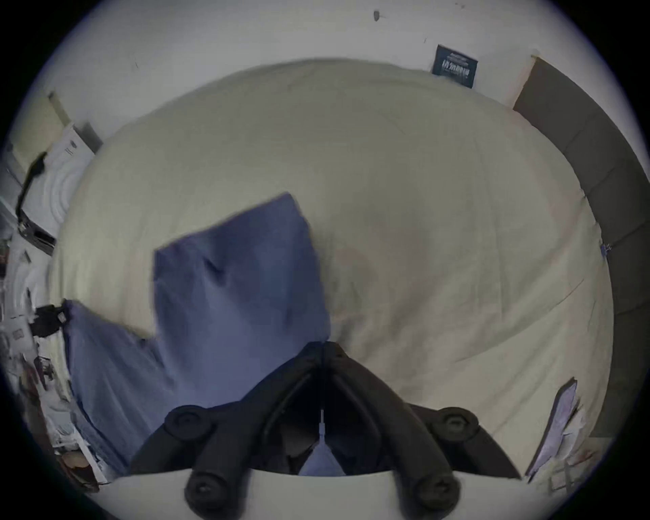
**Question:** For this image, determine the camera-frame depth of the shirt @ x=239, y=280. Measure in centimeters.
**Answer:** 14.9 centimeters from the camera.

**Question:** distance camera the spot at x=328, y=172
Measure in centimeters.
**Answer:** The depth is 18.4 centimeters.

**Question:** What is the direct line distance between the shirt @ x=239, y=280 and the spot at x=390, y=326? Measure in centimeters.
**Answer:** approx 12.5 centimeters

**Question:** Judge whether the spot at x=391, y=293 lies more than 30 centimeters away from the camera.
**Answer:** No.

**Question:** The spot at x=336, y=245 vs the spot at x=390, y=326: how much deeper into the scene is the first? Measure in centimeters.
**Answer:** Roughly 2.3 centimeters farther from the camera.

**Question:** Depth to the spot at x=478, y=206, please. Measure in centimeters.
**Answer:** I'd estimate 16.3 centimeters.

